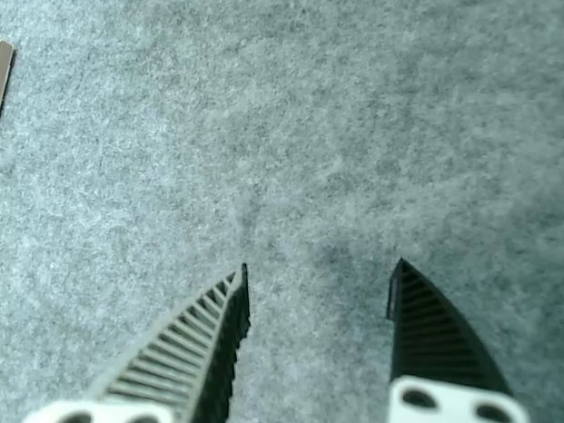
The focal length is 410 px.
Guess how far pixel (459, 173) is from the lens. 13.5 centimetres.
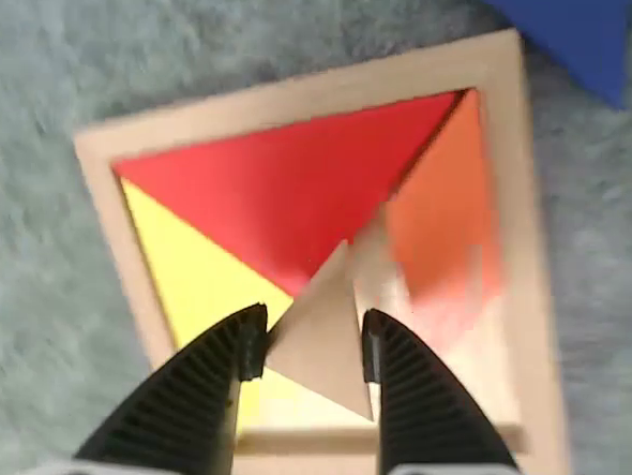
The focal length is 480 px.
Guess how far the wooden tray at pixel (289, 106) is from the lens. 12.4 centimetres.
